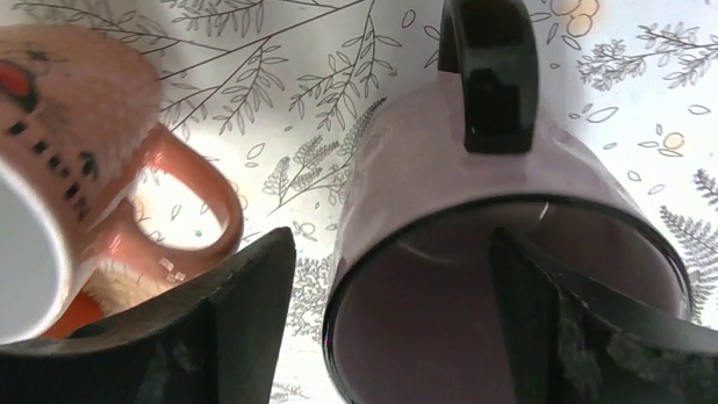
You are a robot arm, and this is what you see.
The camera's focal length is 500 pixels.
The black handle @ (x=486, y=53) stays where it is. Does the mug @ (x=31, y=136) need to be moved left or right to reach it? right
In the image, does the mug appear up or down from the black handle? down
